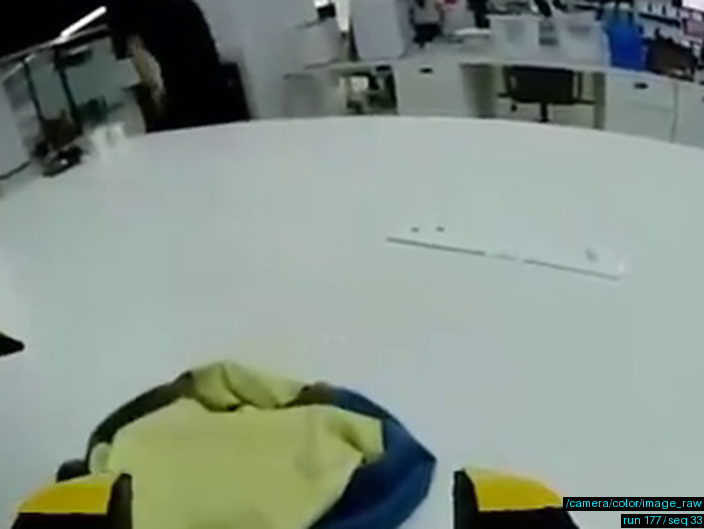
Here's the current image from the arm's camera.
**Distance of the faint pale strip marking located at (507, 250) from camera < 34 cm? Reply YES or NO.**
NO

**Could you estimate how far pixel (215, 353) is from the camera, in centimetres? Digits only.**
41.2

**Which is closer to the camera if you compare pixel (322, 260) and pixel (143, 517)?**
pixel (143, 517)

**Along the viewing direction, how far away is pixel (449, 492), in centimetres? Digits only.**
25.8

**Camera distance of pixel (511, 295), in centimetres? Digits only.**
42.9

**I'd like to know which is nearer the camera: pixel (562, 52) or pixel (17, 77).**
pixel (562, 52)

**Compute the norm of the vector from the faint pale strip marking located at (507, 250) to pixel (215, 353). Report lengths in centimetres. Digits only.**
34.9

